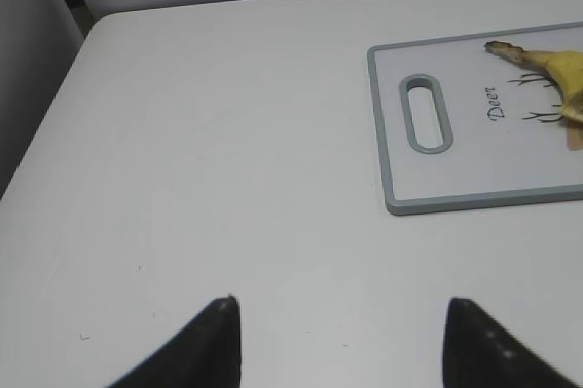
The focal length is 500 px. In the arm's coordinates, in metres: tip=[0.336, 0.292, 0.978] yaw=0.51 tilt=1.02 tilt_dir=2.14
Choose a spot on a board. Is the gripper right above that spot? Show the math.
Board: pixel (494, 166)
Where the gripper would land: below the picture
Error right in the picture: about 0.116 m
Error up in the picture: about 0.244 m
Picture right, in the arm's axes = (cos(yaw), sin(yaw)) = (cos(0.51), sin(0.51)) = (0.873, 0.488)
Picture up, in the arm's axes = (-sin(yaw), cos(yaw)) = (-0.488, 0.873)
Move = error right * picture right + error up * picture up = 0.116 * (0.873, 0.488) + 0.244 * (-0.488, 0.873) = (-0.018, 0.270) m
New position = tip + move = (0.336, 0.292) + (-0.018, 0.270) = (0.318, 0.562) m
Length of the move = sqrt((-0.018)^2 + 0.270^2) = 0.271 m
Lined up (within 0.02 m)? 0.271 >= 0.02, so no
